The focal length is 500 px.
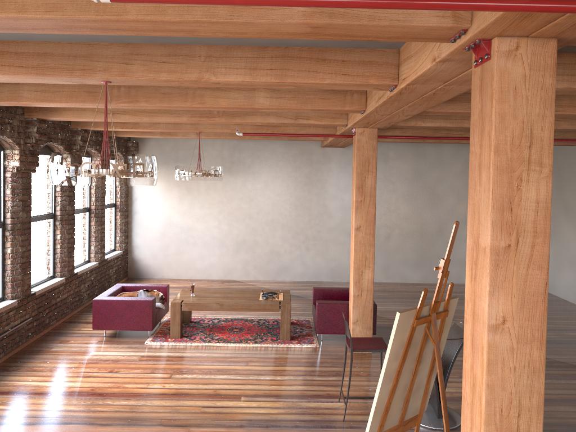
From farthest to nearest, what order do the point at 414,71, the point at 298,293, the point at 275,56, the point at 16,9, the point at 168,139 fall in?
the point at 168,139 → the point at 298,293 → the point at 275,56 → the point at 414,71 → the point at 16,9

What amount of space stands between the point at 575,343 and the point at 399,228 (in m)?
4.62

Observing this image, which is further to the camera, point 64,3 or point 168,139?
point 168,139

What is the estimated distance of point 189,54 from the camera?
376cm

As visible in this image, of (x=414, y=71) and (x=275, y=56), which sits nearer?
(x=414, y=71)

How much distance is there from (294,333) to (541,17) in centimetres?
632

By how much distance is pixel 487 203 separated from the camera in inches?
93.7

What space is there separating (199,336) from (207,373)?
1.36m

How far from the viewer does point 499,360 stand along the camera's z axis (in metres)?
2.38

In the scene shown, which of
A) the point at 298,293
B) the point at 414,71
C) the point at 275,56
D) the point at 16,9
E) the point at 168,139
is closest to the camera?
the point at 16,9

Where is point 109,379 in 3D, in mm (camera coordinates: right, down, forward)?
(-2078, 2176, 5815)

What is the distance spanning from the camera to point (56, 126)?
7.62 meters

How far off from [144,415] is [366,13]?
4.42m

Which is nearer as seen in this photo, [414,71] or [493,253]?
[493,253]

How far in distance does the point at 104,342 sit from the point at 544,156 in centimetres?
648

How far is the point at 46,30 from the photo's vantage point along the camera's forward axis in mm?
2525

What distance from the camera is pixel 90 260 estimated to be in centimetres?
956

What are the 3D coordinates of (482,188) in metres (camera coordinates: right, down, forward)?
(0.96, -0.02, 2.44)

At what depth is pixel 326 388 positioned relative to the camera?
567 cm

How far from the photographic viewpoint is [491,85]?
236 cm

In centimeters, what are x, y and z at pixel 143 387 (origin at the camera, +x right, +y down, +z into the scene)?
(-163, 219, 562)

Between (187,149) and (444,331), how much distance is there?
28.6 ft

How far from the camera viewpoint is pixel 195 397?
5.39 m
